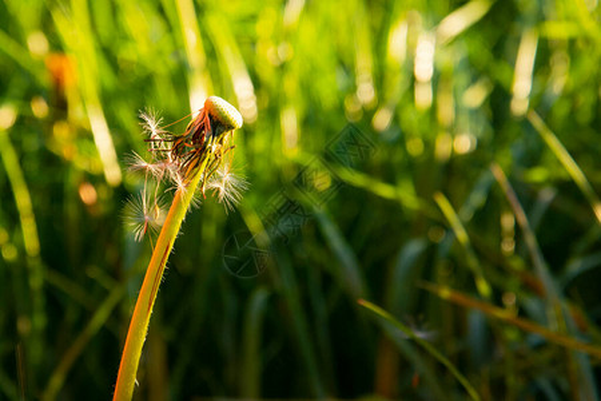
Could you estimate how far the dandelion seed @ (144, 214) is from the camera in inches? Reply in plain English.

Looks like 9.0 in.

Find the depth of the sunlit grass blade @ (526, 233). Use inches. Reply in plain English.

It's roughly 13.2 in from the lens.

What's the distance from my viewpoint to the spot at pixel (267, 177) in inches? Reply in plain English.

The camera is 17.4 in from the spot at pixel (267, 177).

